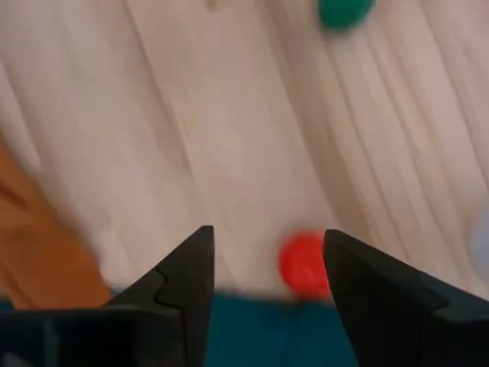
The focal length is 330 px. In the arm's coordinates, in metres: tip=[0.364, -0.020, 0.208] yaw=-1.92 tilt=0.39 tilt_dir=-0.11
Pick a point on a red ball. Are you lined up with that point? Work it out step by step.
Red ball: at (302, 268)
Going straight down, the gripper lands at: (267, 209)
Error right in the image ≈ 0.029 m
Error up in the image ≈ -0.049 m
Image right, in the arm's axes = (cos(yaw), sin(yaw)) = (cos(-1.92), sin(-1.92)) = (-0.342, -0.940)
Image up, in the arm's axes = (-sin(yaw), cos(yaw)) = (0.940, -0.342)
Move = error right * image right + error up * image up = 0.029 * (-0.342, -0.940) + (-0.049) * (0.940, -0.342) = (-0.056, -0.011) m
Goal = tip + move = (0.364, -0.020) + (-0.056, -0.011) = (0.308, -0.031) m
Length of the move = sqrt((-0.056)^2 + (-0.011)^2) = 0.057 m
Lined up (within 0.02 m)? 0.057 >= 0.02, so no
